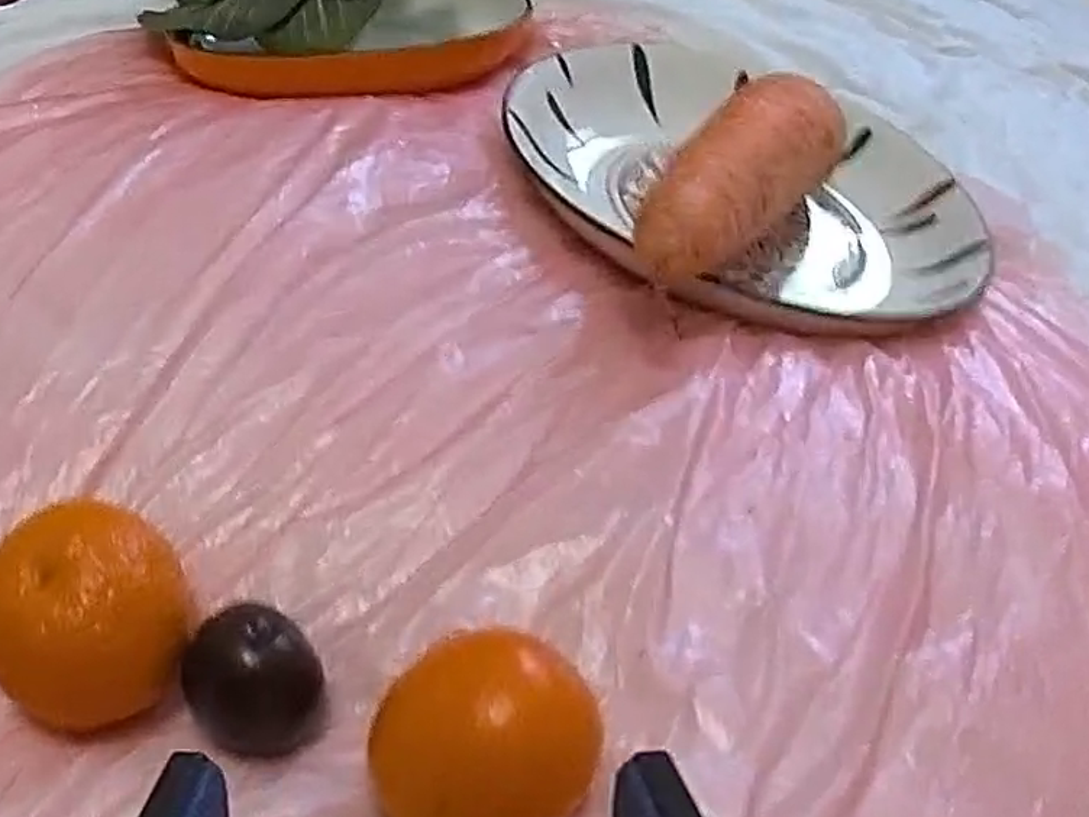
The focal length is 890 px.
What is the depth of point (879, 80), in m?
0.377
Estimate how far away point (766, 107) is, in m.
0.272
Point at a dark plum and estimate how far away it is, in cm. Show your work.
Location: (254, 680)
Opposite edges: (209, 615), (298, 749)
Span in pixels = √((298 - 209)² + (749 - 615)²) = 161 px
True span ≈ 3.0 cm
Distance from the camera = focal length × true span / span in pixels = 890 × 3.0 / 161 = 16.6 cm
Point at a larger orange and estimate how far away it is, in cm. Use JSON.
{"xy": [80, 614], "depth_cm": 15.5}
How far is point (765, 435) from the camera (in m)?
0.212
